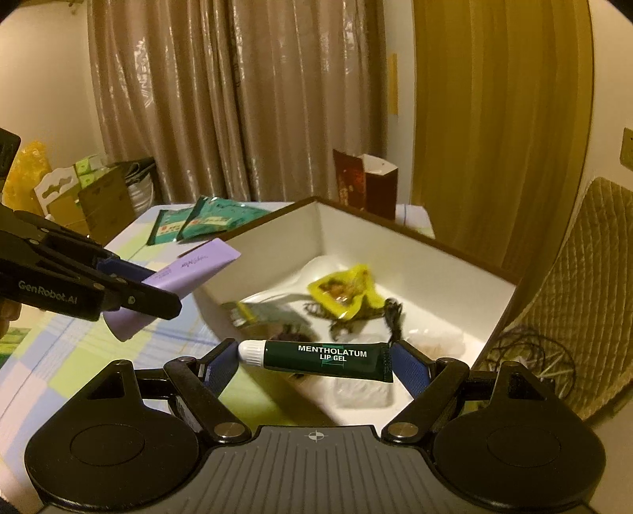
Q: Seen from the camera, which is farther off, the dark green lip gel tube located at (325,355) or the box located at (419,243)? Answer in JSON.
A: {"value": "box"}
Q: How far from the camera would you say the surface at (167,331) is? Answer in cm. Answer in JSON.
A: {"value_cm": 41}
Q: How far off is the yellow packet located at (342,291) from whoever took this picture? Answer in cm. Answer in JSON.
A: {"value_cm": 39}
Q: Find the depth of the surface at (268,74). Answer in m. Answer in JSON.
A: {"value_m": 1.06}
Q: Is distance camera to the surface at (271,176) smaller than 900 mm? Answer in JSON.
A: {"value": false}
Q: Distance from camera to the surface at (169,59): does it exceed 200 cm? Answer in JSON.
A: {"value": false}
